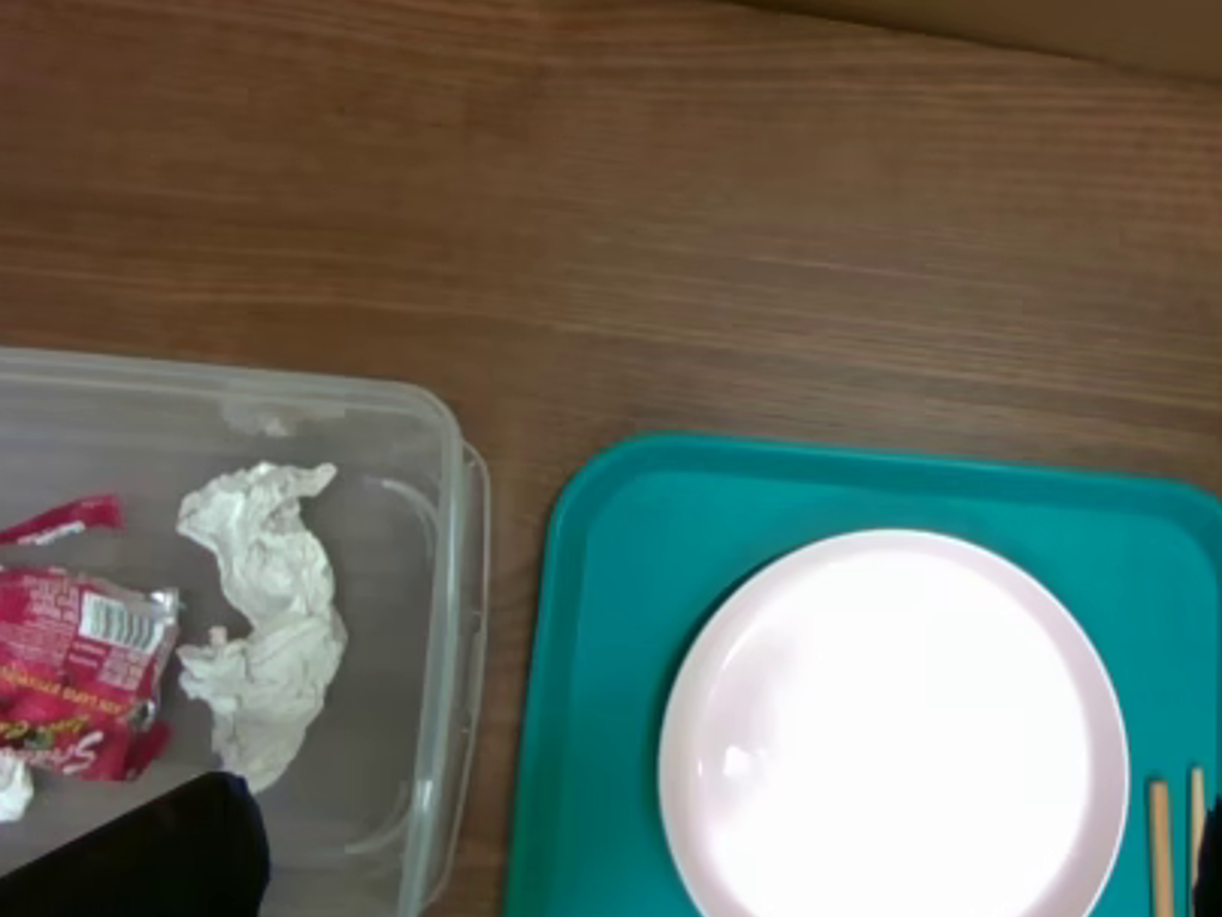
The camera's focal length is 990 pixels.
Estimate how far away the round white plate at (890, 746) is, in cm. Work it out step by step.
Actual size ≈ 18.5 cm
Opposite edges: (660, 774), (1126, 774)
Size in pixels = 1126 − 660 = 466 px
Distance from the camera = focal length × actual size / size in pixels = 990 × 18.5 / 466 = 39.3 cm
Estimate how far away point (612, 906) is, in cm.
38.8
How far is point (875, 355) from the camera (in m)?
0.43
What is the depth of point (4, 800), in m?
0.36
